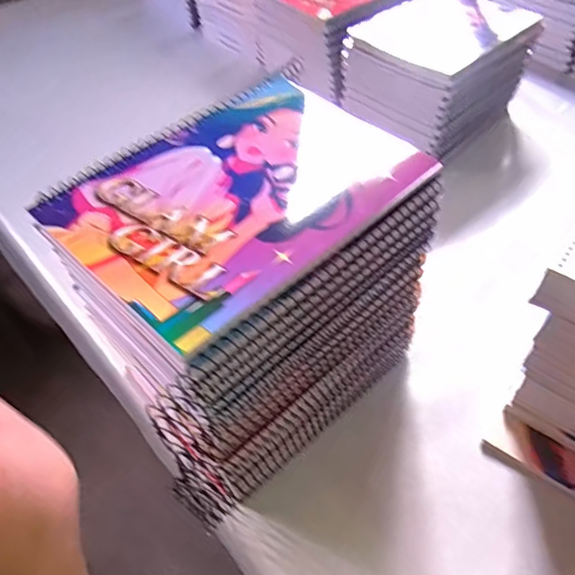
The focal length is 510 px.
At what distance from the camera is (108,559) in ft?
3.588

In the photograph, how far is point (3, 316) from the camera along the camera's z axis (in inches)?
48.93

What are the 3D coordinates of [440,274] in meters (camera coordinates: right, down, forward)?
(0.151, -0.012, 0.493)

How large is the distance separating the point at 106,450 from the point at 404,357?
99.3cm

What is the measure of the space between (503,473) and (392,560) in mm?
107

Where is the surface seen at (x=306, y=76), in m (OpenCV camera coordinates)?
(0.026, -0.290, 0.696)

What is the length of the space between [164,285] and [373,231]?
119 mm

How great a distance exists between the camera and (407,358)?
44.4 cm

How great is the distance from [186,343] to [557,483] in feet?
1.012

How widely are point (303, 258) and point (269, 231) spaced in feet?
0.086

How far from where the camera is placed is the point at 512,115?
0.681 metres

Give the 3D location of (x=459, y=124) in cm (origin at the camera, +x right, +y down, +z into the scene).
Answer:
(21.1, -20.0, 61.0)

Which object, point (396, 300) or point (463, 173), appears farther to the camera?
point (463, 173)

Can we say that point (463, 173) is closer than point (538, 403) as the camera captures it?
No

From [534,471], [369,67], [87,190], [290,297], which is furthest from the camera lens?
[369,67]

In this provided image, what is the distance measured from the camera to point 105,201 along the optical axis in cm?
29.7

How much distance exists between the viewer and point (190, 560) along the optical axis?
1.081 metres

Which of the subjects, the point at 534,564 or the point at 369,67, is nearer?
the point at 534,564

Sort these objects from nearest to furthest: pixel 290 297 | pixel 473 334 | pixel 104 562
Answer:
pixel 290 297 → pixel 473 334 → pixel 104 562

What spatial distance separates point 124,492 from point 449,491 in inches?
38.82

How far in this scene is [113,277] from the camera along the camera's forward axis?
256mm

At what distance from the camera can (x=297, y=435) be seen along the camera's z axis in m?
0.374

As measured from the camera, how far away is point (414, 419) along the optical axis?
409mm
